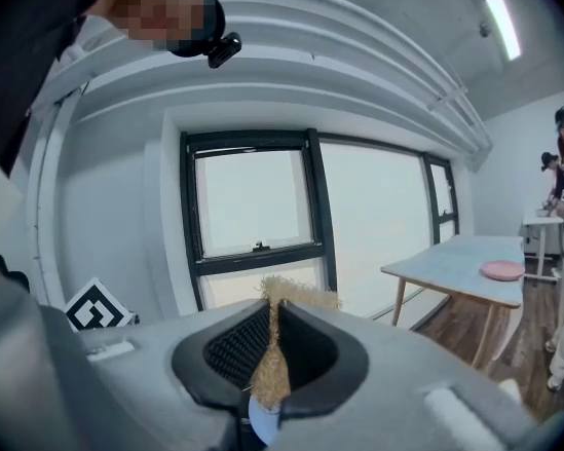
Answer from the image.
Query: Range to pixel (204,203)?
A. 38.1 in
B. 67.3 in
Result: A. 38.1 in
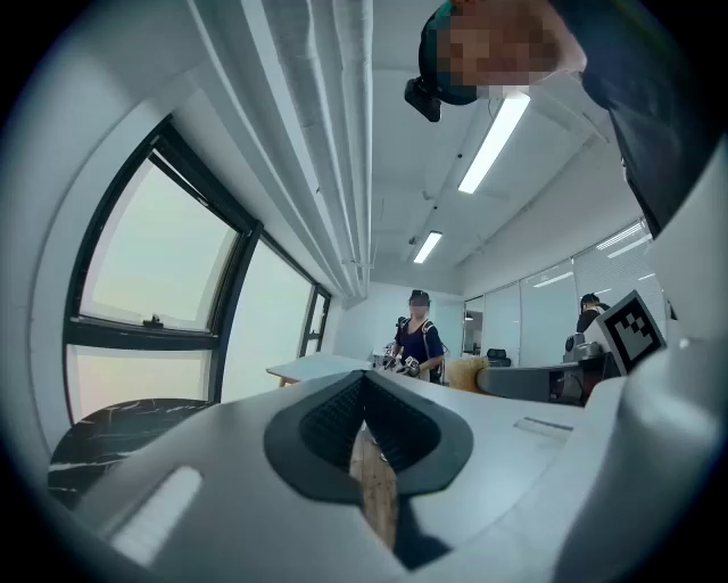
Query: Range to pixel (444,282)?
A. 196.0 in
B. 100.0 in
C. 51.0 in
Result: A. 196.0 in
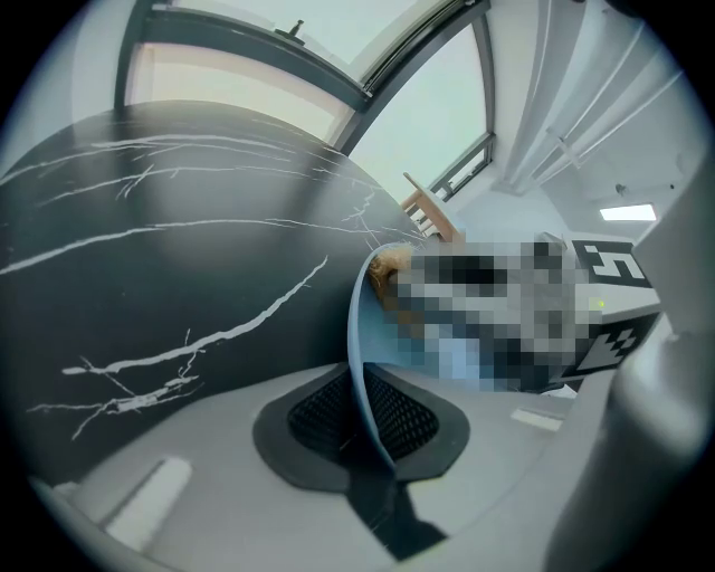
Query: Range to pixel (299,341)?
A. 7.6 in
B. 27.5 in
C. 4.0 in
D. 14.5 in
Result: C. 4.0 in
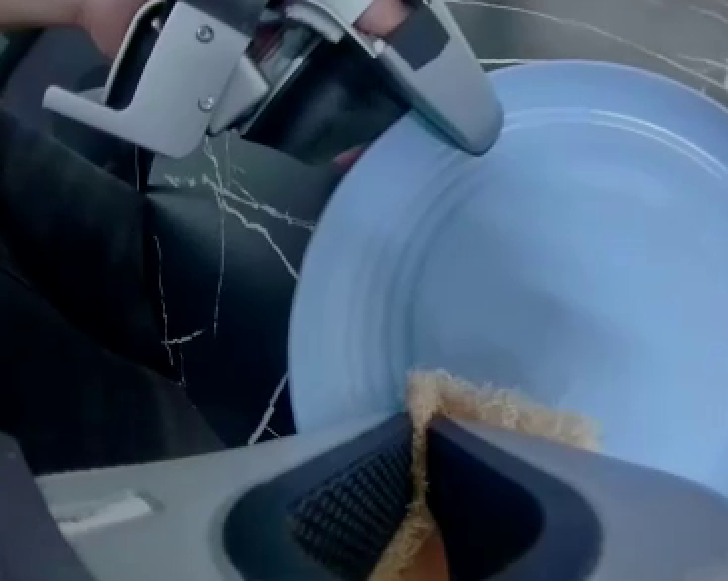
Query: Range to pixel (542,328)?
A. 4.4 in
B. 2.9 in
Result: A. 4.4 in
